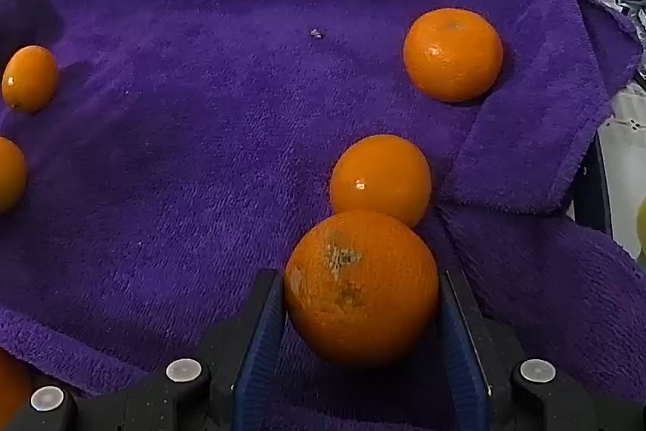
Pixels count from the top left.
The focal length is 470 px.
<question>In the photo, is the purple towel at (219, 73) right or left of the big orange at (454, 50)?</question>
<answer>left</answer>
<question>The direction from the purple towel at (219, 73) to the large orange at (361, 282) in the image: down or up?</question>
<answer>down</answer>
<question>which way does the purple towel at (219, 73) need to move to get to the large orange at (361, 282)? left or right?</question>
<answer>right</answer>
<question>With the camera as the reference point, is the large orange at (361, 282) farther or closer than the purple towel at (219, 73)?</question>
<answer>closer</answer>
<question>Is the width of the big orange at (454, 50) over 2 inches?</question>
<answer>no</answer>
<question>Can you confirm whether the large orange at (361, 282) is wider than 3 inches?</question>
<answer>no</answer>
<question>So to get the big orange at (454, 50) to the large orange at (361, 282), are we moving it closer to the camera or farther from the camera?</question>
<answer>closer</answer>
